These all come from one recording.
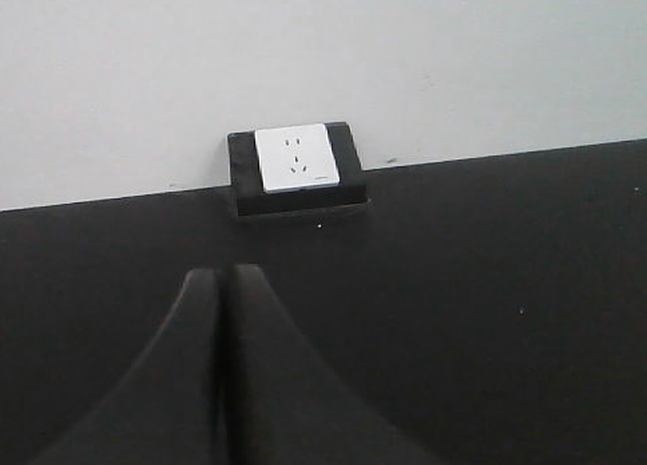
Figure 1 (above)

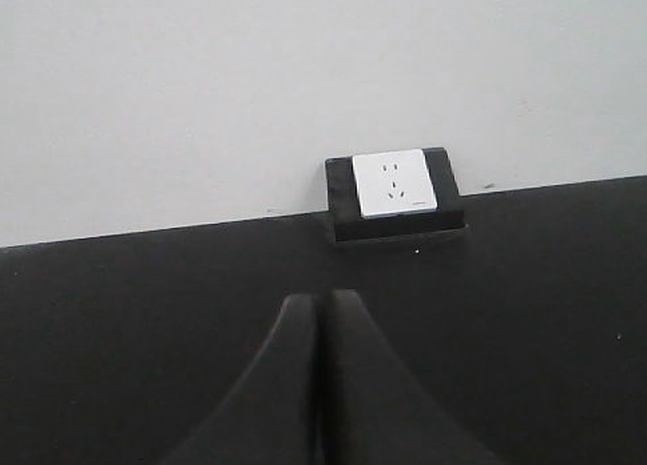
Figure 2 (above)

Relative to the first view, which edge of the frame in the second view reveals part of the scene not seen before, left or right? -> Left.
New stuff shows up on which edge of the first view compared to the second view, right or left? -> Right.
